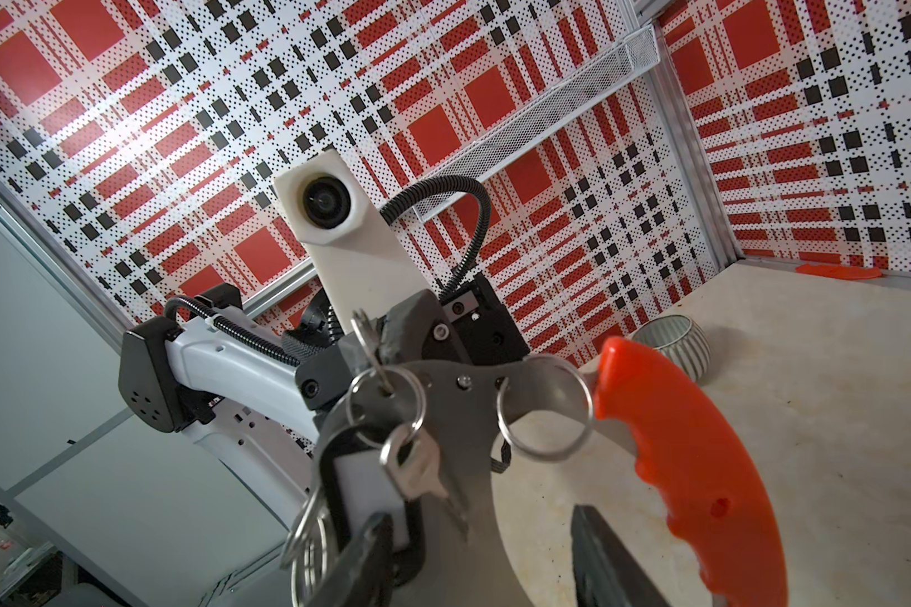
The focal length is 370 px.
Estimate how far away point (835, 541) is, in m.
0.309
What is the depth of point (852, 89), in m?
0.455
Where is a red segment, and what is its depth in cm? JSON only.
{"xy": [38, 74], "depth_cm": 55.7}
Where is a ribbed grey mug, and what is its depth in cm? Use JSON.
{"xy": [688, 341], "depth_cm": 50.3}
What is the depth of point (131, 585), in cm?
80.9
